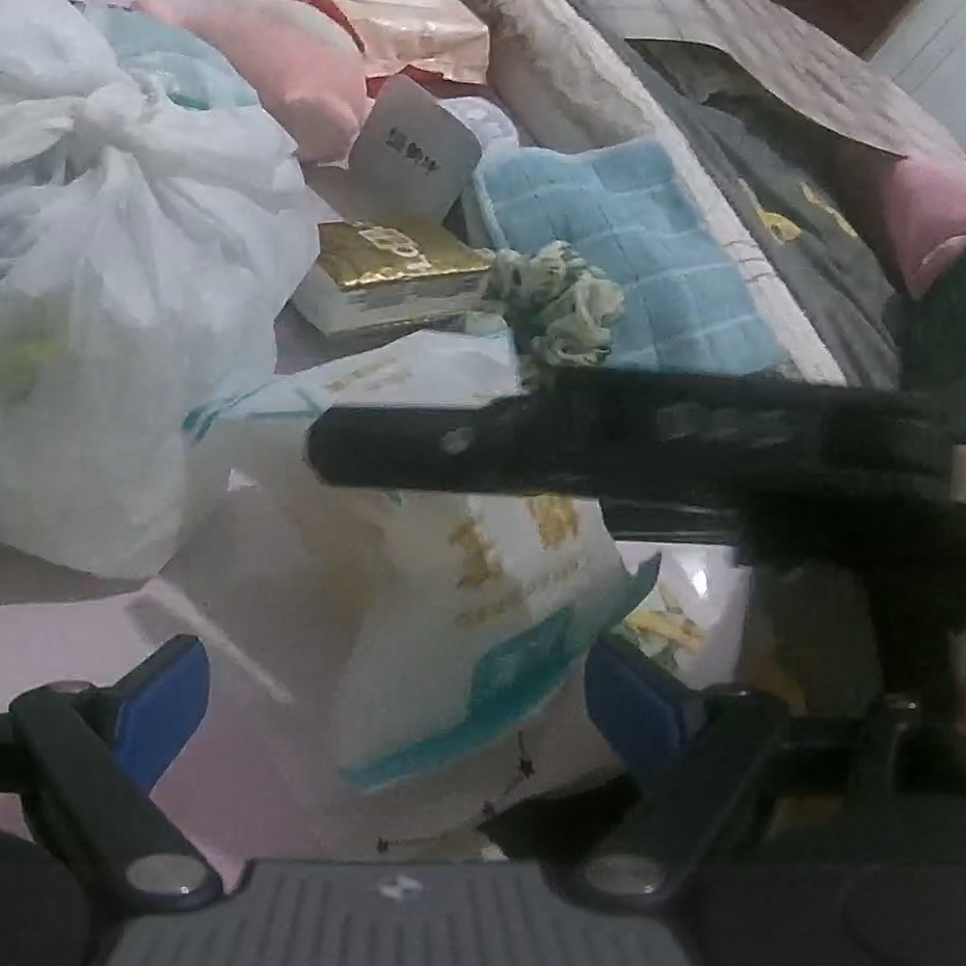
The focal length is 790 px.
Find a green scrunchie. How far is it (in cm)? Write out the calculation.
Pixel: (562, 304)
Edge pixels: (505, 322), (617, 284)
Apparent size = sqrt((617 - 505)^2 + (322 - 284)^2) = 118 px
Real size: about 5.0 cm
Depth = focal length * real size / apparent size = 790 * 5.0 / 118 = 33.5 cm
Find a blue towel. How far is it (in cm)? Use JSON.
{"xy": [640, 247], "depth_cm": 34.3}
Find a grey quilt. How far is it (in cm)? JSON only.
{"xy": [754, 60], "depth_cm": 59.2}
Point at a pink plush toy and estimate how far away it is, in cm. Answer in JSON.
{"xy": [276, 60], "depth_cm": 27.7}
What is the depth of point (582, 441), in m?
0.14
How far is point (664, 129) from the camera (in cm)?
40.9
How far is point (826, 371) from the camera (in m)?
0.39
